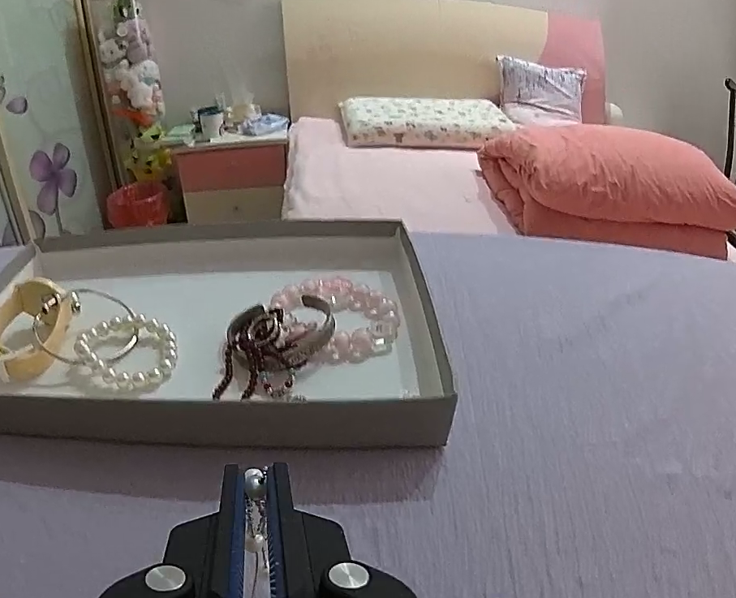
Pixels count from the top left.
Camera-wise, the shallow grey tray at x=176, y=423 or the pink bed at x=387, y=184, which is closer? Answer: shallow grey tray
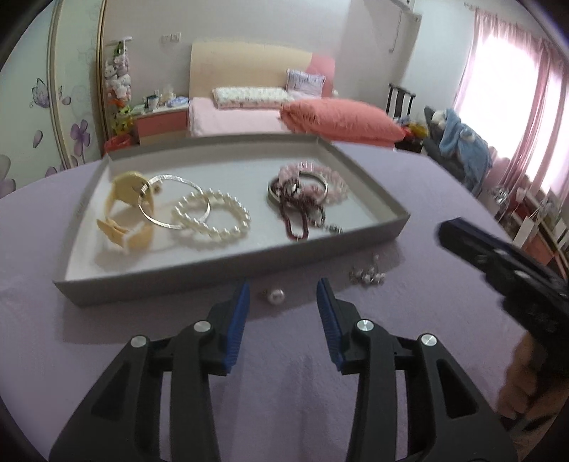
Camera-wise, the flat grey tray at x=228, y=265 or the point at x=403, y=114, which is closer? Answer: flat grey tray at x=228, y=265
